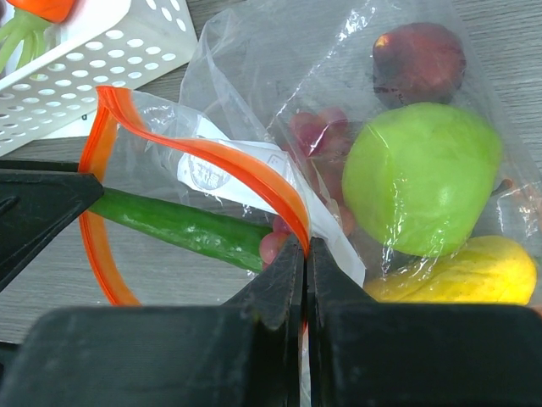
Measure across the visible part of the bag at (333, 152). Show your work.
Actual size ≈ 23.9 cm
Edge pixels: (88, 147), (529, 157)
Size in pixels = √((529 - 88)² + (157 - 147)²) = 441 px
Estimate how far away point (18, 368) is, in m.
0.032
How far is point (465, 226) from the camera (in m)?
0.173
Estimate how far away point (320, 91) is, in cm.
23.9
